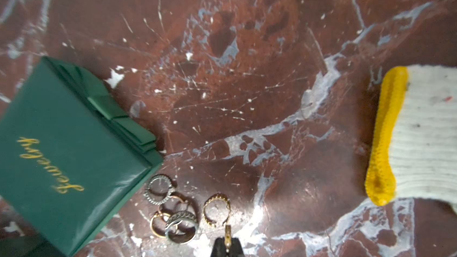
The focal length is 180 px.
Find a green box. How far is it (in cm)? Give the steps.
Location: (66, 157)
Opposite edges: (13, 206), (113, 99)
Span in the image = √((113 - 13)² + (206 - 99)²) = 146 px
Real span ≈ 8.8 cm
Depth = focal length × real span / span in the image = 180 × 8.8 / 146 = 10.8 cm
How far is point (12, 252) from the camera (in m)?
0.12
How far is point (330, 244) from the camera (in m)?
0.13
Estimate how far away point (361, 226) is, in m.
0.13
